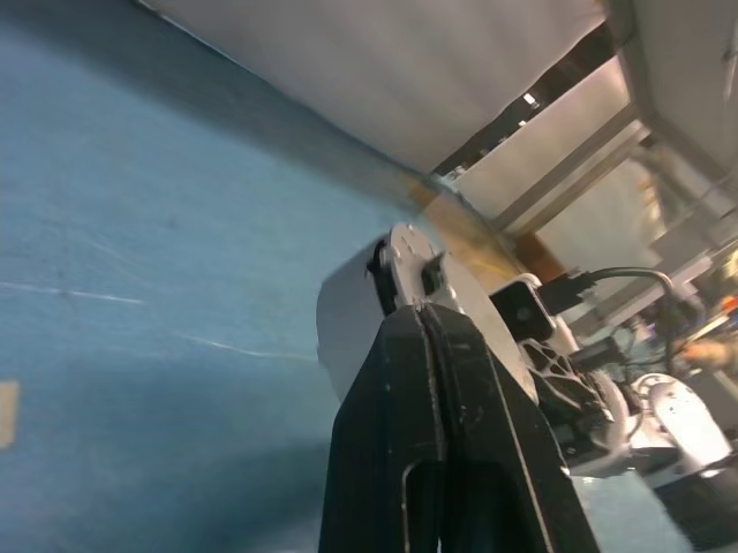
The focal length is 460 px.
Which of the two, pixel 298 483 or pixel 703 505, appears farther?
pixel 703 505

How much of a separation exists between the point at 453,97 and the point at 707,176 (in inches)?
18.54

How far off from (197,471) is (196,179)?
0.766 feet

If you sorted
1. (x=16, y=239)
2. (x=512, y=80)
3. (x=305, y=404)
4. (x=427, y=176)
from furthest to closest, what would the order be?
1. (x=427, y=176)
2. (x=512, y=80)
3. (x=305, y=404)
4. (x=16, y=239)

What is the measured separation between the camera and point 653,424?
26.5 centimetres

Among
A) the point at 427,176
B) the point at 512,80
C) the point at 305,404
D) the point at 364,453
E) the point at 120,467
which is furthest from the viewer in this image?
the point at 427,176

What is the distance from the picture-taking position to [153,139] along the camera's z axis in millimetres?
345

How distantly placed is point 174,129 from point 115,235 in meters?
0.162

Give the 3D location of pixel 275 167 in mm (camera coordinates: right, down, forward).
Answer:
(-97, -117, 466)

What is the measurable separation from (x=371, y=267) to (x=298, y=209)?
0.333 meters

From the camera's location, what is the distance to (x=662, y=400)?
279mm

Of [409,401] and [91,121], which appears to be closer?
[409,401]

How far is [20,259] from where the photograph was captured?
7.94 inches

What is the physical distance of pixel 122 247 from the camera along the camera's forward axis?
0.250m

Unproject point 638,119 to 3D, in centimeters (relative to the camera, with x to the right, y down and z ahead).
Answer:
(51.7, -31.2, 85.9)

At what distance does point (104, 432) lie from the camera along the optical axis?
17.6 cm

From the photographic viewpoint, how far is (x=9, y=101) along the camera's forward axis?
0.266 meters

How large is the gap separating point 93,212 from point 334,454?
249mm

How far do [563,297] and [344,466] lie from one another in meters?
0.220

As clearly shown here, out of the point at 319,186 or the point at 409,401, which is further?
the point at 319,186

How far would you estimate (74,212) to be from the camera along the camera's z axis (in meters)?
0.243

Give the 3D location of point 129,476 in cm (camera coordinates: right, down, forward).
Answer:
(-9.1, 7.5, 17.1)

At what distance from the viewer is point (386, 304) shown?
0.373 feet
